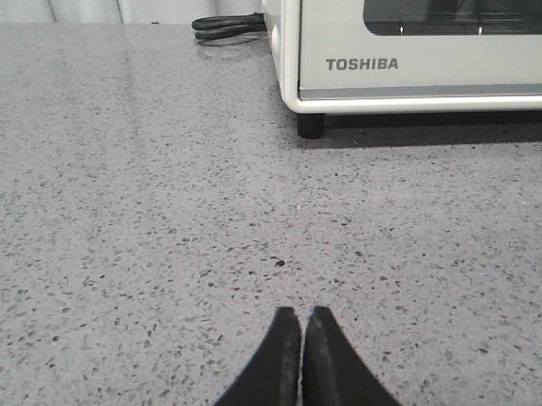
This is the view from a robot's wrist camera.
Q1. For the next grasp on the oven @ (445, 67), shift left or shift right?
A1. Right.

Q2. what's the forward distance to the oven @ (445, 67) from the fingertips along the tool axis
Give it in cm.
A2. 17.1cm.

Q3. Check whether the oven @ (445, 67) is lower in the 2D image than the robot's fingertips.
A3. No.

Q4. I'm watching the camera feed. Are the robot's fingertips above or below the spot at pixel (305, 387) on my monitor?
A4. Above.

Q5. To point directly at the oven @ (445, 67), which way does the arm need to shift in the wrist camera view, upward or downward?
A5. Up.

